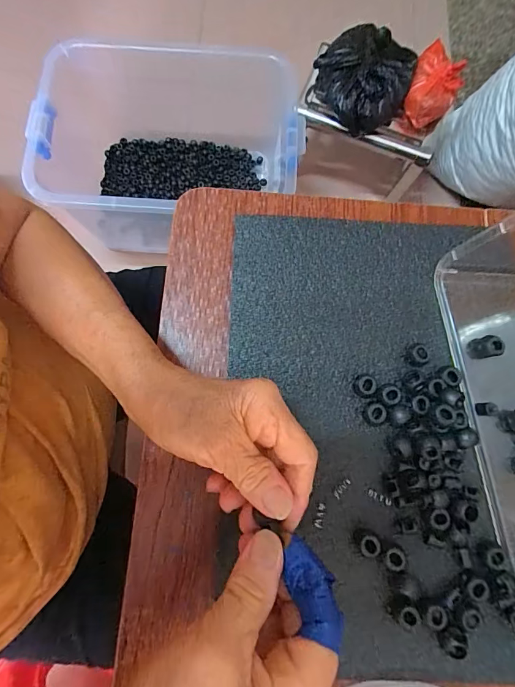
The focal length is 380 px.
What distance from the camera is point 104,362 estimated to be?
242 mm

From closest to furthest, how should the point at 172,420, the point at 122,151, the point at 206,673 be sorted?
1. the point at 206,673
2. the point at 172,420
3. the point at 122,151

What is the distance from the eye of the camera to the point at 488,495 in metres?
0.299

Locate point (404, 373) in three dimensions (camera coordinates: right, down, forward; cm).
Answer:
(11.7, 2.0, 30.8)

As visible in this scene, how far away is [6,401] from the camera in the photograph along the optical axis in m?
0.269

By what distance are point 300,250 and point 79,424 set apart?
0.251 m

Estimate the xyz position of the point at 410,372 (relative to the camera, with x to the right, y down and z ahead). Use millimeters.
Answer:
(121, 19, 307)

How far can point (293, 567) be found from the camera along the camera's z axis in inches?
8.42

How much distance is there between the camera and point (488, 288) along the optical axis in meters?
0.318

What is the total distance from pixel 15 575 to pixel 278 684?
0.232 m

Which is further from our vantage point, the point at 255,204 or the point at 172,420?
the point at 255,204

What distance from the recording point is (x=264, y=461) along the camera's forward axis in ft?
0.740

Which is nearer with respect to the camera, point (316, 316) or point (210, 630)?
point (210, 630)

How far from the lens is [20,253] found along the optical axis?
0.887 ft

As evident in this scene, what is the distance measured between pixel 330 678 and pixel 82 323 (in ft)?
0.759

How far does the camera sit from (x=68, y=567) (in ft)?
1.139

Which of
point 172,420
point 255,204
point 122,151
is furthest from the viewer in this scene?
point 122,151

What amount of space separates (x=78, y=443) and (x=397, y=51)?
2.841ft

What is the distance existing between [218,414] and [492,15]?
5.051 ft

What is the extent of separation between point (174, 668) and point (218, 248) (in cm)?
27.7

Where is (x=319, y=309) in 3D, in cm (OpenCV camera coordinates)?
(5.2, -3.2, 31.6)

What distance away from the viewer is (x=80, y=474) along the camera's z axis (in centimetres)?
34.0

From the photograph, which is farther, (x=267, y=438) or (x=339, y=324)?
(x=339, y=324)
